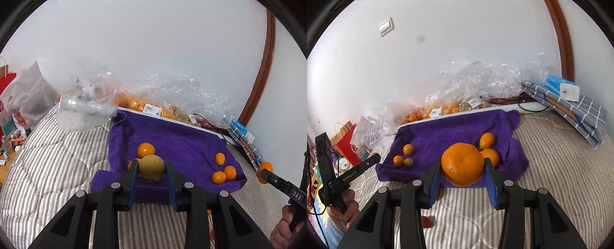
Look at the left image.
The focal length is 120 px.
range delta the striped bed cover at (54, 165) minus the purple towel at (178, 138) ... -0.19 meters
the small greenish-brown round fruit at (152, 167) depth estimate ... 0.11 meters
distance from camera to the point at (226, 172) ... 0.24 meters
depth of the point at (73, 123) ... 0.18 meters
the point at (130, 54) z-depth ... 0.35 meters
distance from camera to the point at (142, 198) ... 0.15 meters
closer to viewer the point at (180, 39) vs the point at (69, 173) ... The point at (69, 173)
